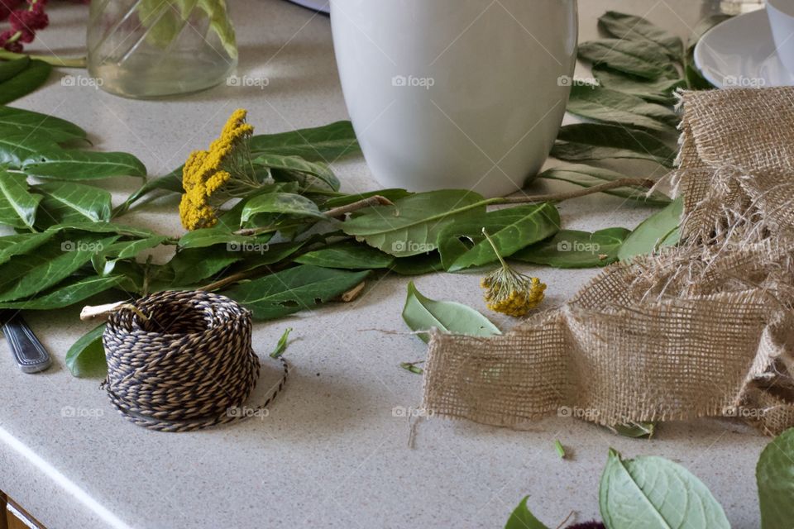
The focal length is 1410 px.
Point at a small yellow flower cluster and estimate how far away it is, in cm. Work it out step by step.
Position in the image: (211, 173)
Endpoints: (184, 227), (242, 109)
Size in the image = sqrt((242 - 184)^2 + (227 - 109)^2) = 131 px
Real size: about 6.3 cm
Depth = focal length * real size / size in the image = 1410 * 6.3 / 131 = 67.8 cm
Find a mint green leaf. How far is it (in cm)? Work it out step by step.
Position in the image: (293, 289)
Endpoints: (225, 294), (367, 274)
Size in the image = sqrt((367 - 225)^2 + (294 - 274)^2) = 143 px
Real size: about 6.5 cm
Depth = focal length * real size / size in the image = 1410 * 6.5 / 143 = 64.1 cm
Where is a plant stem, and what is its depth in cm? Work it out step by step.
Position in the image: (575, 193)
Endpoints: (489, 203), (654, 182)
Size in the image = sqrt((654 - 489)^2 + (203 - 182)^2) = 166 px
Real size: about 8.4 cm
Depth = focal length * real size / size in the image = 1410 * 8.4 / 166 = 71.3 cm
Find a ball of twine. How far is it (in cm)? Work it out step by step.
Position in the image: (181, 360)
Endpoints: (105, 355), (287, 369)
Size in the image = sqrt((287 - 105)^2 + (369 - 355)^2) = 183 px
Real size: about 7.3 cm
Depth = focal length * real size / size in the image = 1410 * 7.3 / 183 = 56.2 cm
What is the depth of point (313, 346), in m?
0.62
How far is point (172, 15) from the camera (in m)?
0.81
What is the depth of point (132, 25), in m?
0.81
